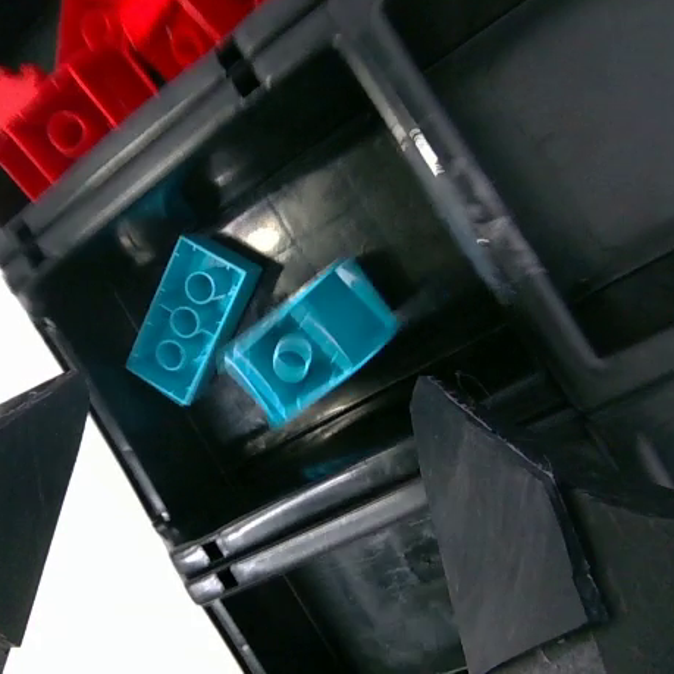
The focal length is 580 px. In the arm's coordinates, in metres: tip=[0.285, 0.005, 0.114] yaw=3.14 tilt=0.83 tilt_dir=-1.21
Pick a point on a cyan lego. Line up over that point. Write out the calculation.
Cyan lego: pixel (335, 325)
Where the gripper would land: (312, 354)
Error right in the picture ≈ 0.007 m
Error up in the picture ≈ 0.010 m
Picture right, in the arm's axes = (cos(yaw), sin(yaw)) = (cos(3.14), sin(3.14)) = (-1.000, 0.002)
Picture up, in the arm's axes = (-sin(yaw), cos(yaw)) = (-0.002, -1.000)
Move = error right * picture right + error up * picture up = 0.007 * (-1.000, 0.002) + 0.010 * (-0.002, -1.000) = (-0.007, -0.010) m
New position = tip + move = (0.285, 0.005) + (-0.007, -0.010) = (0.278, -0.005) m
Length of the move = sqrt((-0.007)^2 + (-0.010)^2) = 0.012 m
Lined up already (within 0.02 m)? 0.012 < 0.02, so yes
